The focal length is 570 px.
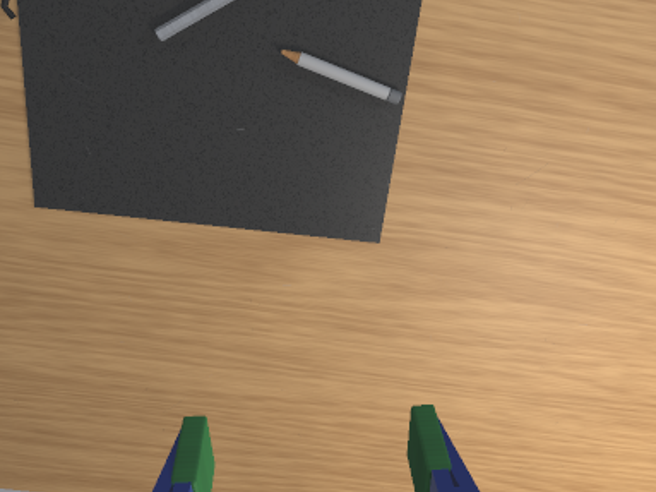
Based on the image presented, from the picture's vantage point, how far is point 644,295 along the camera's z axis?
46.8 centimetres

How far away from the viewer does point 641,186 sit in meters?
0.432

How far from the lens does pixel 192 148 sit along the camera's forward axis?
0.409 meters

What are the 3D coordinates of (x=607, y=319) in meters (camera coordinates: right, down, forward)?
(0.228, 0.061, 0.475)

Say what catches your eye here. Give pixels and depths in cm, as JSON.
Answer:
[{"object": "pen", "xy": [343, 76], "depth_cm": 38.5}, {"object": "hex key", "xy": [214, 0], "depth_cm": 36.6}]

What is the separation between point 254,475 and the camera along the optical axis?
528 millimetres

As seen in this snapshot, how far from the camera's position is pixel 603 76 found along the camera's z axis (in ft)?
1.316

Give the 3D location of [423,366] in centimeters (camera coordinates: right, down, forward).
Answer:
(8.1, 10.2, 48.7)

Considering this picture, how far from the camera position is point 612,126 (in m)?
0.414

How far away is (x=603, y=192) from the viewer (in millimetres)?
433

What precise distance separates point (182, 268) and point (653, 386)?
41.3 centimetres

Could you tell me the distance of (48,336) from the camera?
0.465 metres
